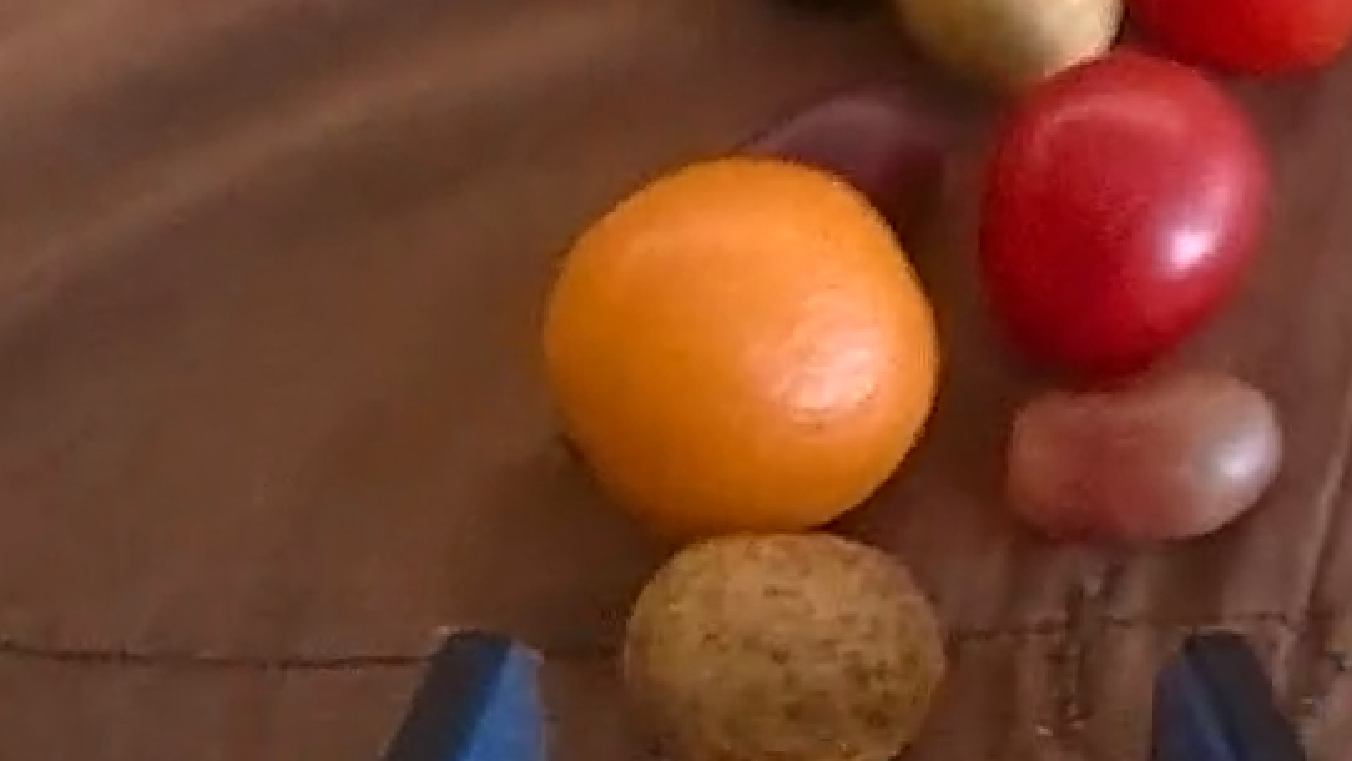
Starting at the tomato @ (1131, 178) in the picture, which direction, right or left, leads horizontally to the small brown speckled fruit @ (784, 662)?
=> left
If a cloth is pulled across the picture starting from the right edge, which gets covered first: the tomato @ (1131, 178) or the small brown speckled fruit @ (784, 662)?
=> the tomato
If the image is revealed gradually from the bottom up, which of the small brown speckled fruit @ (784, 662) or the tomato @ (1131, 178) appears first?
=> the small brown speckled fruit
